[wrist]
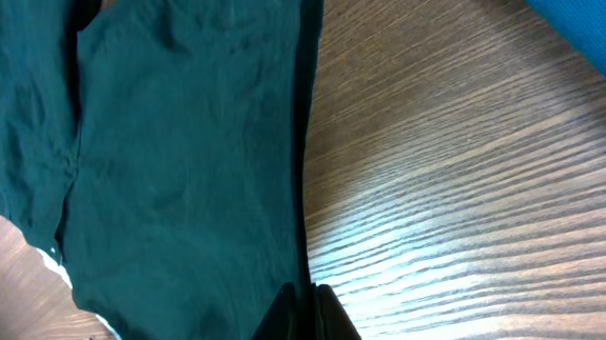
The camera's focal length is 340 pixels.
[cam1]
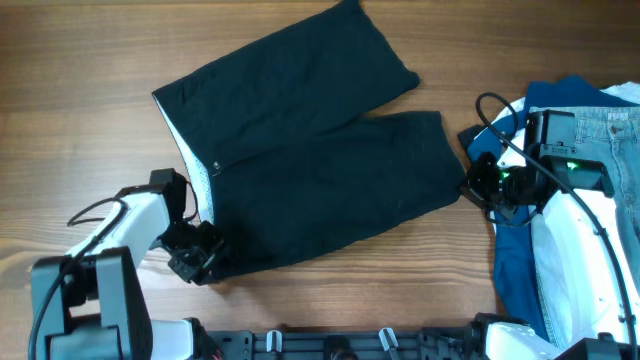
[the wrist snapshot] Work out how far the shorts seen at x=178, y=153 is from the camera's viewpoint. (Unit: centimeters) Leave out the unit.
27.2
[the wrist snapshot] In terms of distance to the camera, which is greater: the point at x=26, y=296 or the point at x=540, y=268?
point at x=26, y=296
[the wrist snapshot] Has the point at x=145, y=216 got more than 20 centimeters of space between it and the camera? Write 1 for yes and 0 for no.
1
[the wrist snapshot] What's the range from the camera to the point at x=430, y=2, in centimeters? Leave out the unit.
16.3
